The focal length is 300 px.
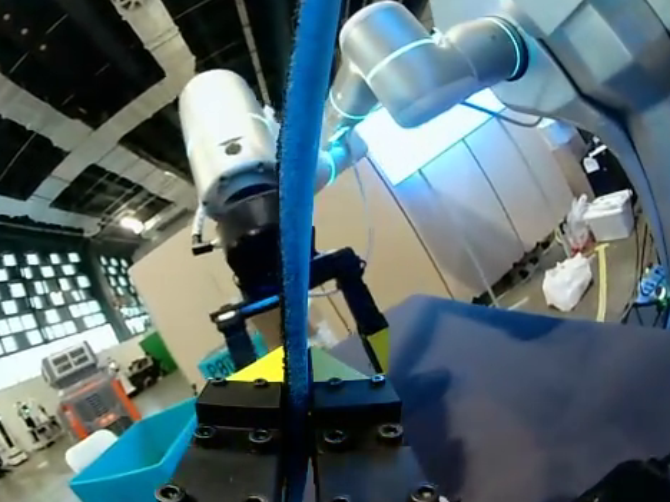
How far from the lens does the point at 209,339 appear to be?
2.333 meters

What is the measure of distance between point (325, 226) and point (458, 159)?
3.945 feet

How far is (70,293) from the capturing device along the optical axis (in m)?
5.781

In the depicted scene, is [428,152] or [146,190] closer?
[428,152]

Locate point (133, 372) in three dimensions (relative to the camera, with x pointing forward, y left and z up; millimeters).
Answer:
(5932, 4913, -3180)

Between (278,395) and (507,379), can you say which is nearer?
(278,395)

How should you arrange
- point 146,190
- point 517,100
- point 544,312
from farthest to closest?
point 146,190
point 544,312
point 517,100

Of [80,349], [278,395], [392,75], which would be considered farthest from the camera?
[80,349]

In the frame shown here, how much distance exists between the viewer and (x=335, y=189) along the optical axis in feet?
7.190

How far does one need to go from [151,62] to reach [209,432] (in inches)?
232.61

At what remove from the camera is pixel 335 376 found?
0.091m

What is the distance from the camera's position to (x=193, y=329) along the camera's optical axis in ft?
7.664

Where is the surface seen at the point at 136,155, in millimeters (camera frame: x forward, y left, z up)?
(5377, 4321, 2089)

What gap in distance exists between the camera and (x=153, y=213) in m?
7.308

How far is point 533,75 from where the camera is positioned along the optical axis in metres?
0.393

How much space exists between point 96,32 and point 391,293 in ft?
16.936

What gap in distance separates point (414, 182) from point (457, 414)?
2047 millimetres

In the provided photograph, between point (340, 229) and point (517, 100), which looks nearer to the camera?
point (517, 100)

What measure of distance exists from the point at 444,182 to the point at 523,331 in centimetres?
197.4

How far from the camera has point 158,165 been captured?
6.056m

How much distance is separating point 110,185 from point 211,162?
785.9cm

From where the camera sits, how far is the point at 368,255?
2.221 m

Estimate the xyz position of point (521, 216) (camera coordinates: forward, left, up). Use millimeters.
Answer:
(2252, -1627, 267)
